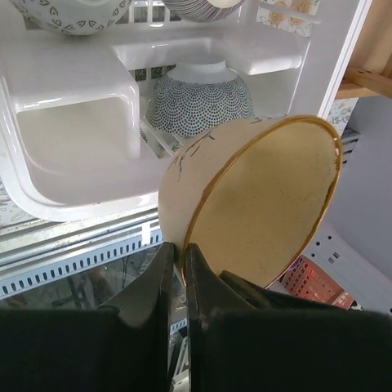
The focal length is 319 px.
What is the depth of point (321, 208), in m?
0.197
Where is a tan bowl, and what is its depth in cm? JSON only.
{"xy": [258, 204], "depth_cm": 21.3}
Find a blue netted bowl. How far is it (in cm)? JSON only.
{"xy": [197, 102], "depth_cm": 29.1}
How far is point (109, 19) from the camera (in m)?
0.263
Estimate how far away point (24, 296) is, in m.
0.478
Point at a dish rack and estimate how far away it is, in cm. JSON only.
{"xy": [70, 176], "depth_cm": 26.1}
